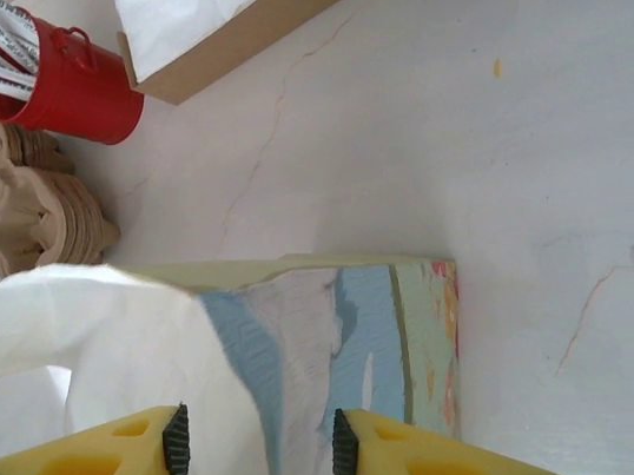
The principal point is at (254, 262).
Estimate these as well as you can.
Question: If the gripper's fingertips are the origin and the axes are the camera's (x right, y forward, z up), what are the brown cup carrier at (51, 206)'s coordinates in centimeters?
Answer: -18.2, 31.6, 8.3

